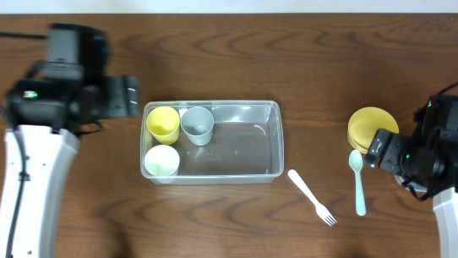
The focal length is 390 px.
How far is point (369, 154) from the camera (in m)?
0.676
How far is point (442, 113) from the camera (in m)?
0.534
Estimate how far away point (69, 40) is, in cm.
47.9
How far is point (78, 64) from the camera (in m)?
0.484
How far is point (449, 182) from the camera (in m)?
0.454
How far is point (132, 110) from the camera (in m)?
0.635
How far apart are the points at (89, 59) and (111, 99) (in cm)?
10.8
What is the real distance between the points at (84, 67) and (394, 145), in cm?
50.2
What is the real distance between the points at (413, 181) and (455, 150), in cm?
18.5
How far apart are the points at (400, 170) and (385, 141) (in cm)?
5.5
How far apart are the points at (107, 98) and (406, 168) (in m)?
0.481
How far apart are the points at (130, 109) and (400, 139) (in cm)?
45.1
